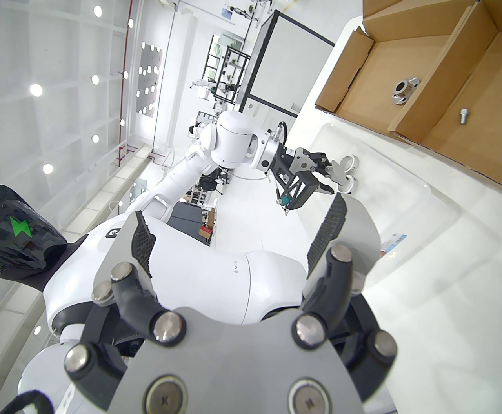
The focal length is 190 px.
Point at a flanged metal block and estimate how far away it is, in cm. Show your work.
Location: (403, 89)
Endpoints: (394, 103), (412, 77)
Apparent size = √((412 − 394)² + (103 − 77)²) = 32 px
True size ≈ 5.6 cm
Depth = focal length × true size ÷ apparent size = 190 × 5.6 ÷ 32 = 33.2 cm
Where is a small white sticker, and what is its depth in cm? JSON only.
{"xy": [395, 241], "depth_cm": 31.0}
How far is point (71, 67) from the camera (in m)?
4.166
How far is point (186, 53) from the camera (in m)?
5.712
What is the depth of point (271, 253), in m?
0.584
